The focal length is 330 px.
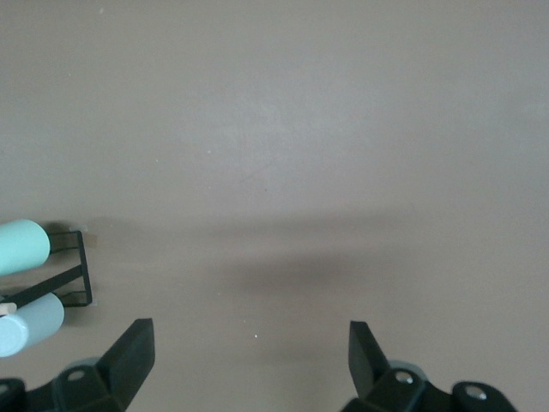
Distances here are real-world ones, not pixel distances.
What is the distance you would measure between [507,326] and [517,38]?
0.474 metres

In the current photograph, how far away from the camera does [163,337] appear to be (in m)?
0.585

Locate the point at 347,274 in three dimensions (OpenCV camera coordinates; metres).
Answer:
(0.121, 0.114, 0.564)

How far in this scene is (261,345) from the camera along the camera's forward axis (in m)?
0.583

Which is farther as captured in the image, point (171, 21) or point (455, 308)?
point (455, 308)

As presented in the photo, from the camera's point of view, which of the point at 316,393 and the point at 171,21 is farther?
the point at 316,393

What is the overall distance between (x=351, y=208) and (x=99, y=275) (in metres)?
0.446

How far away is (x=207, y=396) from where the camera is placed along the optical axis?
59.8 cm

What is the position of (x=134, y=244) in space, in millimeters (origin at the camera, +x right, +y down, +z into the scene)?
(-243, 63, 564)

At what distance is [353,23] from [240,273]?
1.446 ft

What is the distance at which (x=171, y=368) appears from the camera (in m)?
0.592

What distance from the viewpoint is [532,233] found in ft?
1.802

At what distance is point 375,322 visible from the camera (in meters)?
0.574

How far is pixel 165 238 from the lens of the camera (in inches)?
22.11

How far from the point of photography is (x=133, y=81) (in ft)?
1.735

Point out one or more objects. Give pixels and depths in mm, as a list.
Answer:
- mint cup [21,245]: 445 mm

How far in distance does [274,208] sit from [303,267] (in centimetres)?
11.3

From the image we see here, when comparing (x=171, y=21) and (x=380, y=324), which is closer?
(x=171, y=21)
